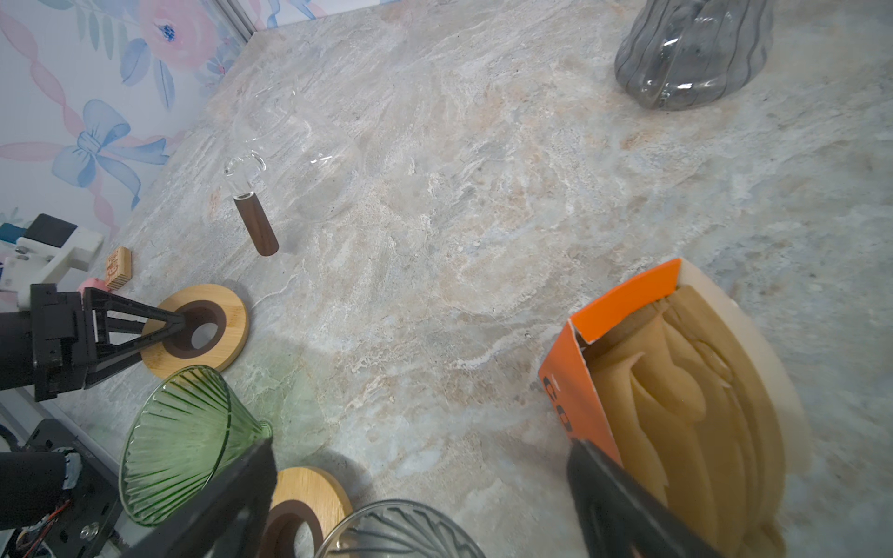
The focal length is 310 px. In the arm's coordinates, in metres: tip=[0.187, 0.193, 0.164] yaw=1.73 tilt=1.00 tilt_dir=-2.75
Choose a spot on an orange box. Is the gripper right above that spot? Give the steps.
Orange box: at (618, 305)
Where the gripper would land: (490, 455)
Gap right in the picture ≈ 0.075 m
Gap up in the picture ≈ 0.052 m
Picture right, in the arm's axes = (cos(yaw), sin(yaw)) = (cos(1.73), sin(1.73)) = (-0.159, 0.987)
Picture up, in the arm's axes = (-sin(yaw), cos(yaw)) = (-0.987, -0.159)
Move = gap right × picture right + gap up × picture up = 0.075 × (-0.159, 0.987) + 0.052 × (-0.987, -0.159) = (-0.063, 0.066) m
Target = tip + move = (0.187, 0.193) + (-0.063, 0.066) = (0.124, 0.259) m
Distance to move = √((-0.063)² + 0.066²) = 0.091 m
Lined up (within 0.02 m)? 0.091 ≥ 0.02, so no
